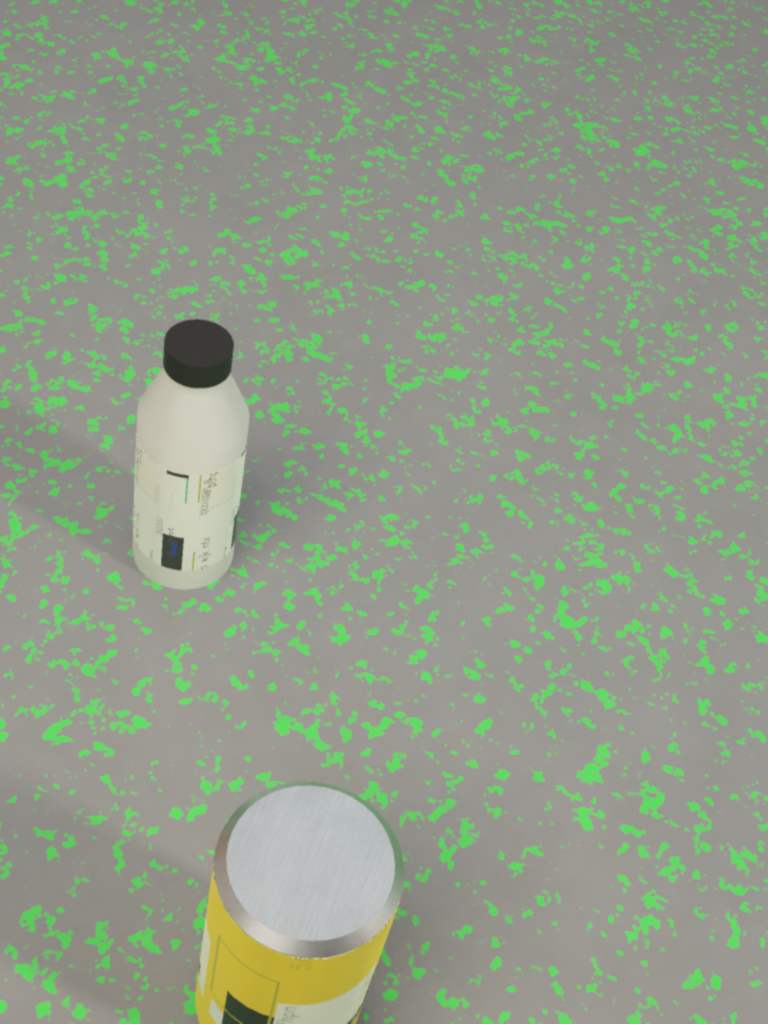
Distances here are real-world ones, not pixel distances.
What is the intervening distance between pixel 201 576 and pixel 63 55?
46.7 centimetres

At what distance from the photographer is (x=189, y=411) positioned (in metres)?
0.629

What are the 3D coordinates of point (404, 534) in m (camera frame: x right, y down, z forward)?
(0.011, 0.012, 0.757)

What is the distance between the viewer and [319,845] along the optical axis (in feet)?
1.633

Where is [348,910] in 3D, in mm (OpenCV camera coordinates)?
(-12, 134, 484)

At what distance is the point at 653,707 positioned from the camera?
709 mm

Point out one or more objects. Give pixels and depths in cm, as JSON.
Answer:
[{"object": "bottle", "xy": [189, 460], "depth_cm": 64.1}]

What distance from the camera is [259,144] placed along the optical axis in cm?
96.1

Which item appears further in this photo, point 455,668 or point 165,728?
point 455,668

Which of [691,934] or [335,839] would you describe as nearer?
[335,839]

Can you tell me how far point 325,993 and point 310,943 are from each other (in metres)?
0.037

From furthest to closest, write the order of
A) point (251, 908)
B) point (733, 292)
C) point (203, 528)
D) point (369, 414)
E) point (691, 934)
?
point (733, 292) > point (369, 414) > point (203, 528) > point (691, 934) > point (251, 908)

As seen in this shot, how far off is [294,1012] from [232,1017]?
0.107 ft

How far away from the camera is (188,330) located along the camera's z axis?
2.054ft

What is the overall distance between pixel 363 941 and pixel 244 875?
0.046 m

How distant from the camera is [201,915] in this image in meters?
0.603

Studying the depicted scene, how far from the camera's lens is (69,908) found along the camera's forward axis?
1.957 feet

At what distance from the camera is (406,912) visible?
619 millimetres
